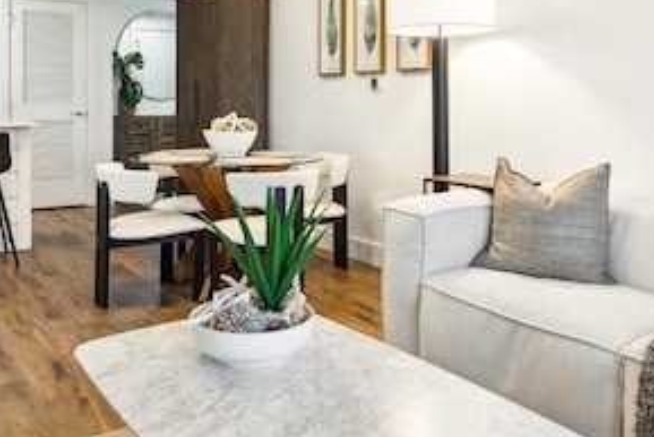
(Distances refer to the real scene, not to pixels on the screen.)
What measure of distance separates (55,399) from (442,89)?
7.58 ft

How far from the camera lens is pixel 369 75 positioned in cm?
492

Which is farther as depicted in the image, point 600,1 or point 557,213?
point 600,1

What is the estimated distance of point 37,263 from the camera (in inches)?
197

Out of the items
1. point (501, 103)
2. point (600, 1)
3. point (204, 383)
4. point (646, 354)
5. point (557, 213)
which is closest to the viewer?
point (204, 383)

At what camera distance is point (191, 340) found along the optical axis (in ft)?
6.47

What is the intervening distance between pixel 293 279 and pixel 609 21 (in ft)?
7.29

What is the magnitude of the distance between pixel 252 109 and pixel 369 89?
54.9 inches

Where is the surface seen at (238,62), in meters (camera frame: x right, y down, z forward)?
(-0.69, -1.24, 5.94)

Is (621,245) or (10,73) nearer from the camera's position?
(621,245)

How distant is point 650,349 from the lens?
2002 mm

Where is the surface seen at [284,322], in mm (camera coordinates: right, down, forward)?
(-100, 244, 1788)

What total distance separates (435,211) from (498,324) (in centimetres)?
54

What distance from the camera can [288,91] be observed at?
19.2 feet

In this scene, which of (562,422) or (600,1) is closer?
(562,422)

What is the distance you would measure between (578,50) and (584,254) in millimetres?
1223

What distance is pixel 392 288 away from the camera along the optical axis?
2937 mm

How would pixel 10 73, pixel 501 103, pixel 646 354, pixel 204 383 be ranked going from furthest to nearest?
pixel 10 73 → pixel 501 103 → pixel 646 354 → pixel 204 383

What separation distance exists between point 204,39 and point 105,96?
6.75ft

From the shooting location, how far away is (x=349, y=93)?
513cm

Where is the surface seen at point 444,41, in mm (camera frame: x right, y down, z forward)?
(594, -891, 3771)

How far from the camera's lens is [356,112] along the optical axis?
5063mm

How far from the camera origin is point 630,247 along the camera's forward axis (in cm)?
272
